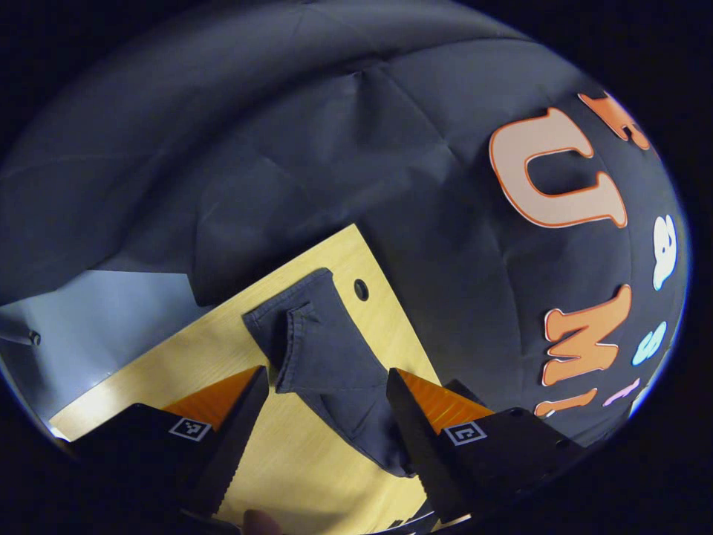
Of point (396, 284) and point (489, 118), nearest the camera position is point (489, 118).
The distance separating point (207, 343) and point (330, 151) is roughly 21.2 inches.
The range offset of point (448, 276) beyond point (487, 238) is 4.0 inches.
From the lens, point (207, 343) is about 8.9 inches away.
